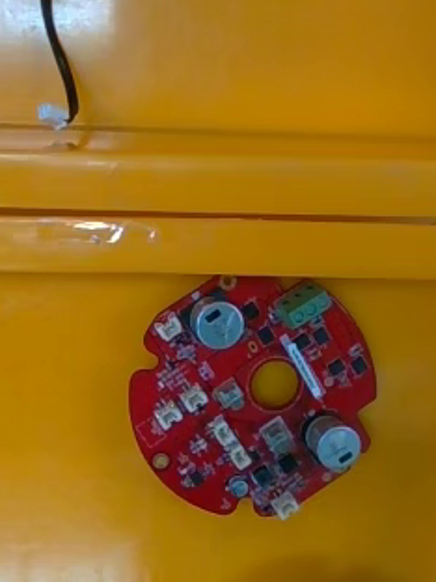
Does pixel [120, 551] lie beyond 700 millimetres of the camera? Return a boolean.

False

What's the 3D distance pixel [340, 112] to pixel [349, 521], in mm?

157 millimetres.

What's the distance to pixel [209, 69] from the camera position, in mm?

249 millimetres.

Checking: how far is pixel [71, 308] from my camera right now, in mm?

262 millimetres.

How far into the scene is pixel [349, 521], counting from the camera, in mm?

290 millimetres.

